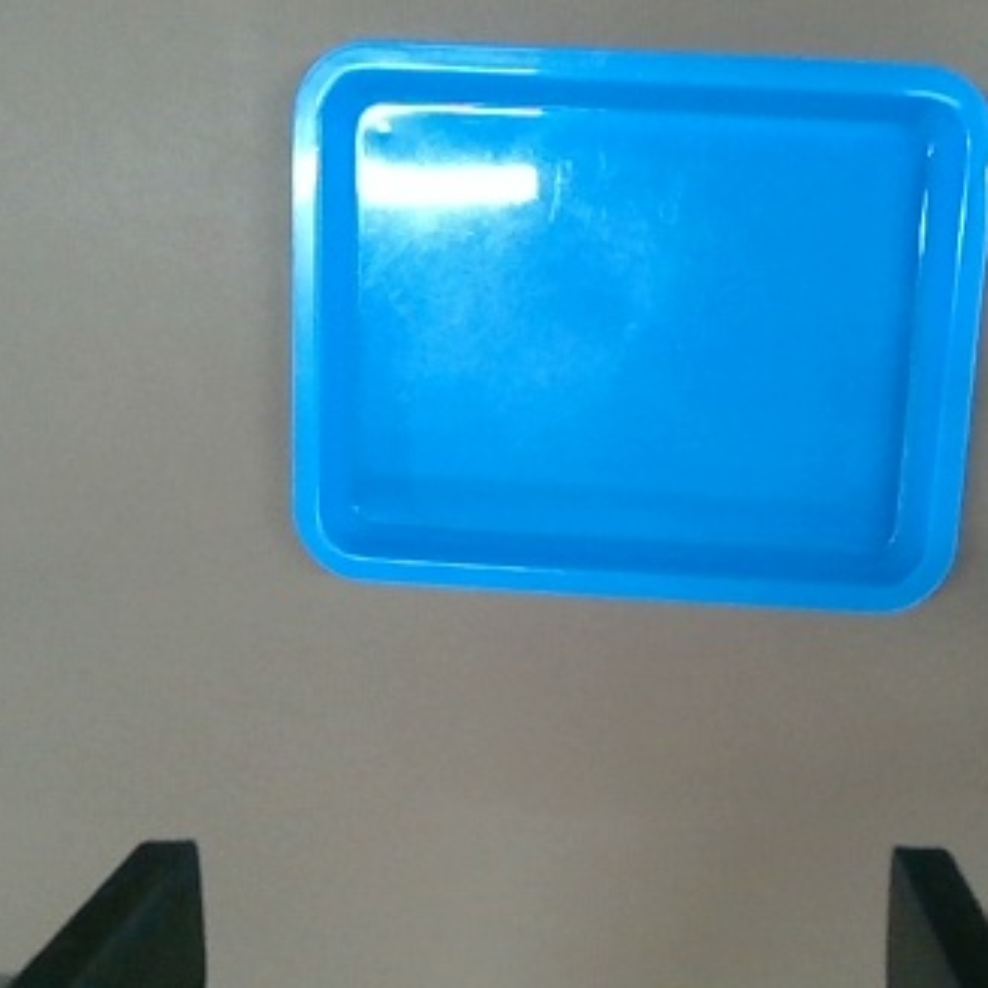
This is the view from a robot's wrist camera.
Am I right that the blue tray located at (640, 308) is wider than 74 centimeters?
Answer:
No.
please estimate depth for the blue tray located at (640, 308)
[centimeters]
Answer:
59.0 centimeters.
